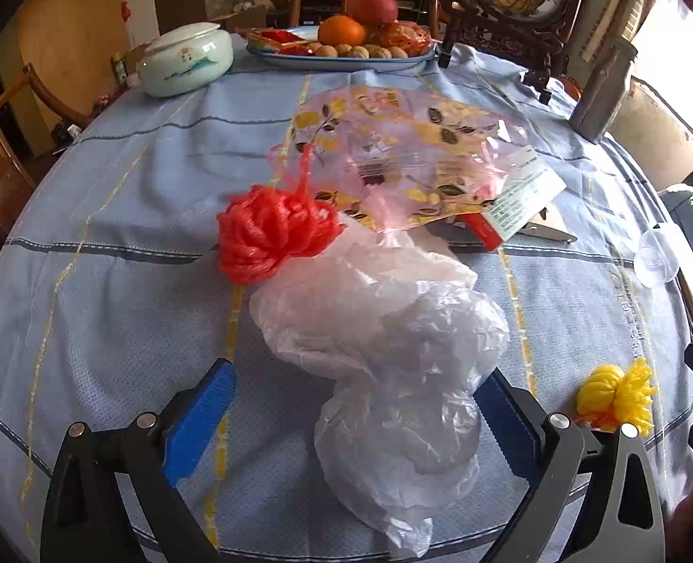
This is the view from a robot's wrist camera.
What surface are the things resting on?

They are on a table covered with a blue cloth.

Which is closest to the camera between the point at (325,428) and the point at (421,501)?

The point at (421,501)

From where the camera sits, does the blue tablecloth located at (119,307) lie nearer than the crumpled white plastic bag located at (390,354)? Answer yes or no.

No

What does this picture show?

A two-jawed gripper is positioned around a crumpled white plastic bag on a cluttered table, with yarn bundles, a printed plastic bag and a plate of food nearby.

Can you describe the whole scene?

A crumpled white plastic bag lies between the blue-padded jaws of a gripper, with a red bundle of yarn or cord beside it and a yellow one off to the right. Behind it are a pink and yellow printed plastic bag and a small box. Toward the back of the table are a lidded pale green pot, a plate with fruit and other round items, a dark carved wooden object and a grey bottle.

